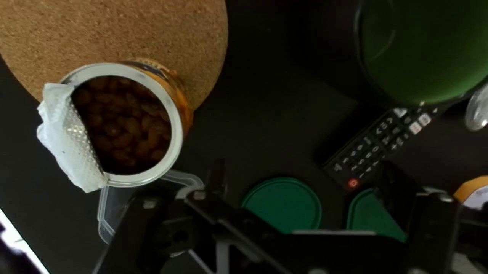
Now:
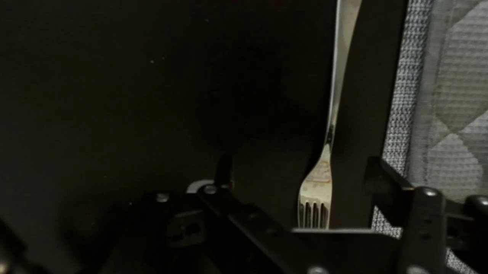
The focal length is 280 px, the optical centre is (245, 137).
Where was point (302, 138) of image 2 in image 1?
out of view
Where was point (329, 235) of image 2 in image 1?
on the gripper
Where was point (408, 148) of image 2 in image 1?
out of view
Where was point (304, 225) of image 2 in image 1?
out of view
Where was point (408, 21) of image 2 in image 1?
out of view
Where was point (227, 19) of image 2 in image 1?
out of view
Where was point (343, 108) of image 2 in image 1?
out of view
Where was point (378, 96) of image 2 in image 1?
out of view
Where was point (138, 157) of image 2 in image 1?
out of view
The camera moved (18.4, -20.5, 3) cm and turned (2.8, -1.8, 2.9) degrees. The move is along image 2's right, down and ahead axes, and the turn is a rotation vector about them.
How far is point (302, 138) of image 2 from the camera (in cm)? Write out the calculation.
In image 1: out of view, so can't triangulate
Depth by eye ≈ 18.0 cm
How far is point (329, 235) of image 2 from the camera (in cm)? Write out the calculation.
In image 1: it moves with the camera, so can't triangulate
Depth by eye ≈ 9.5 cm
